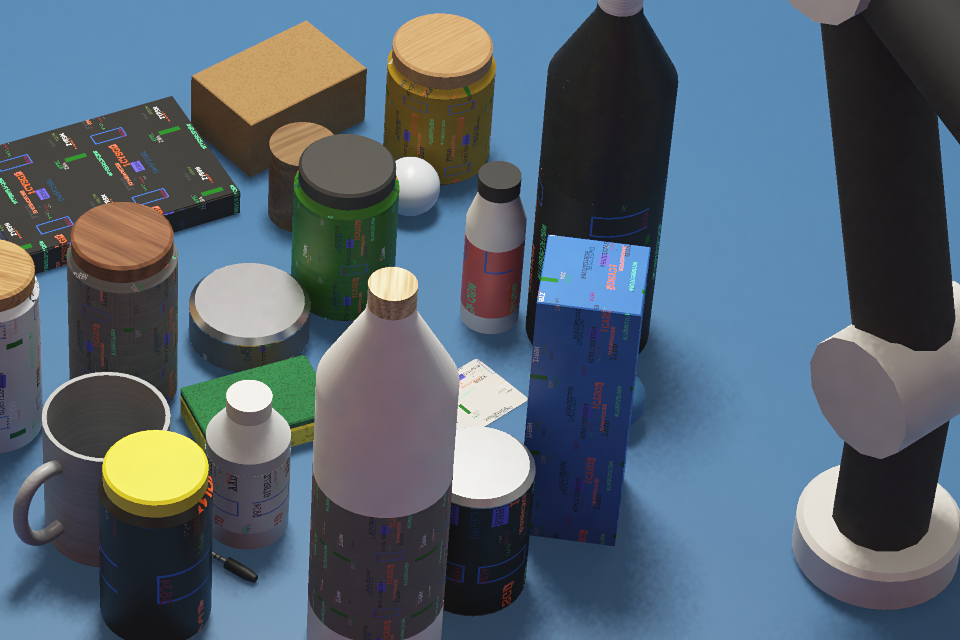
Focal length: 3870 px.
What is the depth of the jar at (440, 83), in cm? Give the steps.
True size: about 11.3 cm
Endpoints: (434, 167), (445, 14)
Apparent size = sqrt((445 - 434)^2 + (167 - 14)^2) = 153 px
Distance from the camera = focal length * true size / apparent size = 3870 * 11.3 / 153 = 285.8 cm
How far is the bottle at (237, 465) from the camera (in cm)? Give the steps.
True size: about 5.3 cm
Endpoints: (208, 465), (289, 465)
Apparent size = 289 - 208 = 81 px
Distance from the camera = focal length * true size / apparent size = 3870 * 5.3 / 81 = 253.2 cm
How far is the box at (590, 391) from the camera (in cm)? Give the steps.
True size: about 6.8 cm
Endpoints: (529, 384), (633, 396)
Apparent size = sqrt((633 - 529)^2 + (396 - 384)^2) = 105 px
Distance from the camera = focal length * true size / apparent size = 3870 * 6.8 / 105 = 250.6 cm
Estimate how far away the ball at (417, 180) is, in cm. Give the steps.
True size: about 4.1 cm
Endpoints: (416, 157), (419, 213)
Apparent size = sqrt((419 - 416)^2 + (213 - 157)^2) = 56 px
Distance from the camera = focal length * true size / apparent size = 3870 * 4.1 / 56 = 283.3 cm
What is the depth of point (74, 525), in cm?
253.5
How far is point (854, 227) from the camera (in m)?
2.414
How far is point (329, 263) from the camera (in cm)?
270.0
